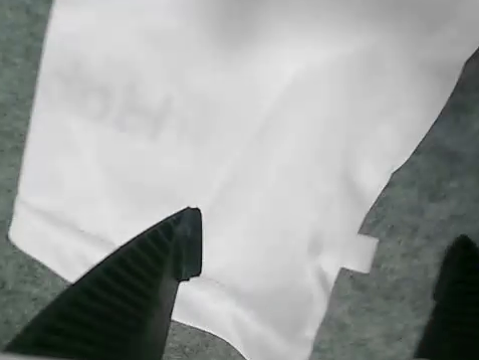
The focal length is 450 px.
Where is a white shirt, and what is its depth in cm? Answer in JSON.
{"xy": [245, 78], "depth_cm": 18.2}
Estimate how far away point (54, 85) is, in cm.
19.3
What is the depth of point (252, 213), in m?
0.20
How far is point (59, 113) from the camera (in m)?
0.20
